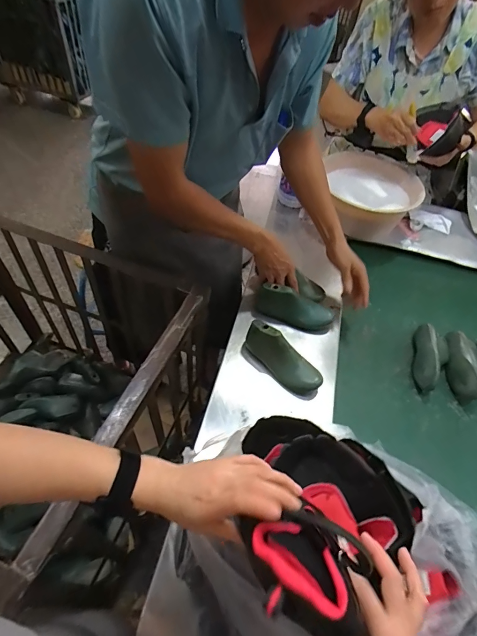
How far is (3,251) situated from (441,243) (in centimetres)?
207.0

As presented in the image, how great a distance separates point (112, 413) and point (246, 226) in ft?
1.45

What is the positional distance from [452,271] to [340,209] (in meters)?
0.38

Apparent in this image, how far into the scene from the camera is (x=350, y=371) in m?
0.85

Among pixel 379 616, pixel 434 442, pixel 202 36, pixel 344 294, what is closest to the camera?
pixel 379 616

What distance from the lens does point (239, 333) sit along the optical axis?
0.87 m

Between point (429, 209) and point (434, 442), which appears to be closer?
point (434, 442)

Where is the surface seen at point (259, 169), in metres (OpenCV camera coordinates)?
(0.145, -1.013, 2.492)

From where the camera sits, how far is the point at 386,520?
17.27 inches

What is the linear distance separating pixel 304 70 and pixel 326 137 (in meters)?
0.60

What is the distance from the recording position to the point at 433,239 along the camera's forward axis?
1.10 metres

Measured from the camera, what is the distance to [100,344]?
5.407ft

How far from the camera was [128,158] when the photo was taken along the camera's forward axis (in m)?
0.66

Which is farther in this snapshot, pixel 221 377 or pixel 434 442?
pixel 221 377

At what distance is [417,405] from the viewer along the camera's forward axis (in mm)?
785

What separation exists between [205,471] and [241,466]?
3.7cm

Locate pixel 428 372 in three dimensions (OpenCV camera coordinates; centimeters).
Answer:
(41.2, 11.7, 79.1)

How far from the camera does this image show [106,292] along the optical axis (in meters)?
1.07

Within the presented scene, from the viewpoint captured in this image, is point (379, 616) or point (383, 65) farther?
point (383, 65)

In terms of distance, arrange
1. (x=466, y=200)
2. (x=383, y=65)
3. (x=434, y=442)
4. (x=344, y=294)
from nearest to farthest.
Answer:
(x=434, y=442) < (x=344, y=294) < (x=383, y=65) < (x=466, y=200)

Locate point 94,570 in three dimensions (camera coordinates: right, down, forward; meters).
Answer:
(-0.307, 0.541, 0.783)

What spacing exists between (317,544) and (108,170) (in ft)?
2.39

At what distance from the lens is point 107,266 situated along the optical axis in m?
0.91
